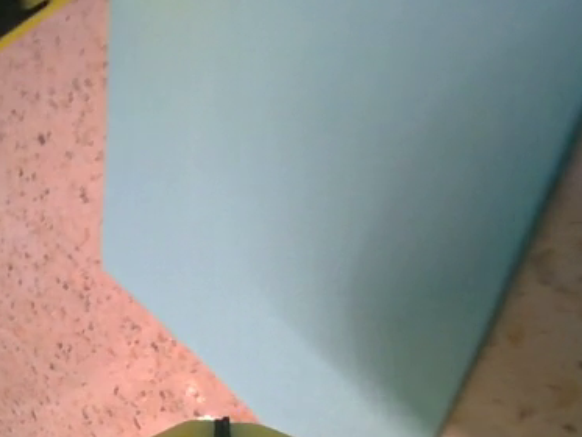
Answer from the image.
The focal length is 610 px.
Give me the depth of the surface at <195, 192>. Use mm. It's roughly 124 mm from the lens.
Give me the depth of the surface at <309, 205>. Use mm. It's roughly 103 mm from the lens.
Give me the depth of the surface at <501, 100>. Use mm. It's roughly 76 mm from the lens.
Give me the depth of the surface at <406, 422>. Use mm. It's roughly 102 mm from the lens.
